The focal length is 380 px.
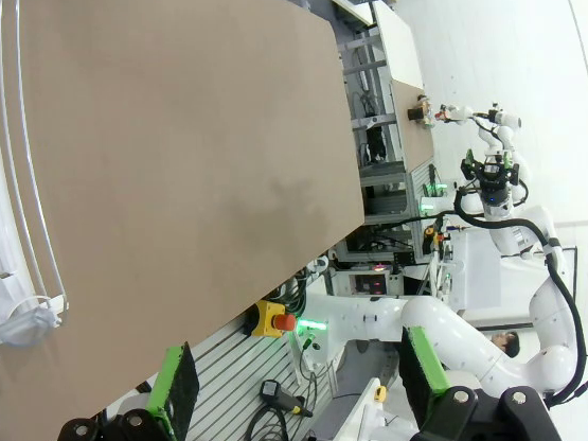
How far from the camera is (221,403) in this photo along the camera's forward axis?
728mm

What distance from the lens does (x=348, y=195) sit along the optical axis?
3.289 feet

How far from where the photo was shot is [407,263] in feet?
8.987

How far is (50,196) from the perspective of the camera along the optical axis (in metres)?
0.338

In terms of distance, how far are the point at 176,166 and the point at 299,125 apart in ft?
1.201

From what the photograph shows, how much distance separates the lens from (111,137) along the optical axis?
0.407 m

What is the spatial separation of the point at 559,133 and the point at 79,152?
4.128 metres

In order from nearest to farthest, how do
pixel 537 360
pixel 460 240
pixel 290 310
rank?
pixel 537 360
pixel 290 310
pixel 460 240

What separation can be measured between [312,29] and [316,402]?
1029mm

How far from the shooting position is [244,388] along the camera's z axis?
2.601 feet

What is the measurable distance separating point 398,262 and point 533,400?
2767mm

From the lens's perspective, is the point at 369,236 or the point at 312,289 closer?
the point at 312,289

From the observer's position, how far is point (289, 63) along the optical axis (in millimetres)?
780

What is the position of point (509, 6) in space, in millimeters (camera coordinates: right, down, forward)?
(2222, -2188, 3090)

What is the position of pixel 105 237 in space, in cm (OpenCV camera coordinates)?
(-21.1, 1.9, 39.7)

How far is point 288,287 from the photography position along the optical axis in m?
0.978

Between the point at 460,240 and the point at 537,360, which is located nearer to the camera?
the point at 537,360

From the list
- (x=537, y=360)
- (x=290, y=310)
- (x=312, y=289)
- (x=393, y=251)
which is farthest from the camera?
(x=393, y=251)

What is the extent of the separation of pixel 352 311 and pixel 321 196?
293mm

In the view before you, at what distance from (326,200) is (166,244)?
1.597ft

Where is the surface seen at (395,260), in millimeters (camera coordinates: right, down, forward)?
(746, 289, 2749)

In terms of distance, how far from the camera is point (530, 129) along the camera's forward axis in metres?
3.330
